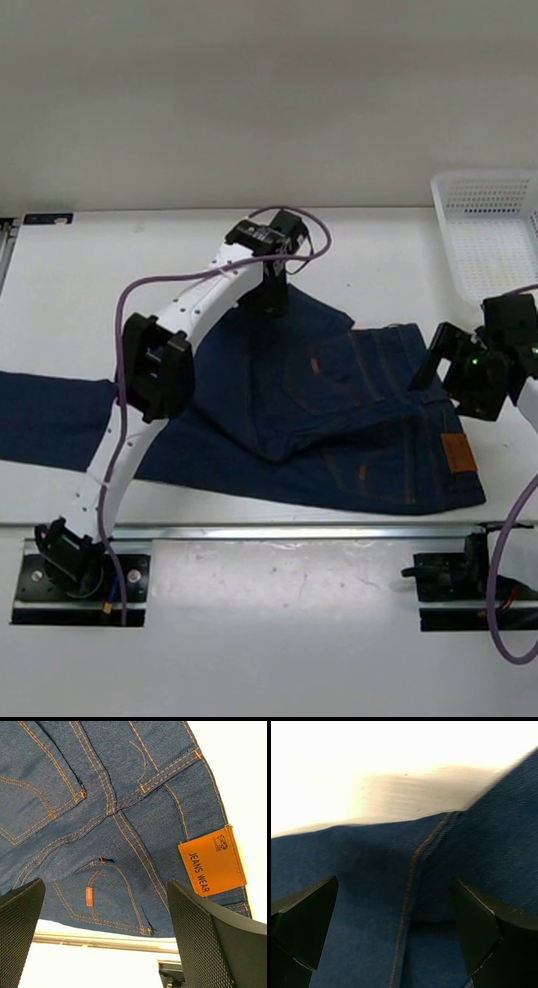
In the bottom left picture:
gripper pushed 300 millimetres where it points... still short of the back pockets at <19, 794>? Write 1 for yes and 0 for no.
0
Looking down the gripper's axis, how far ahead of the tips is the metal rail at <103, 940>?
I'd say 3.9 centimetres.
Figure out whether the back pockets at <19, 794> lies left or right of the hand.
Left, judging by the image.
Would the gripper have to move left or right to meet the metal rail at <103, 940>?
left
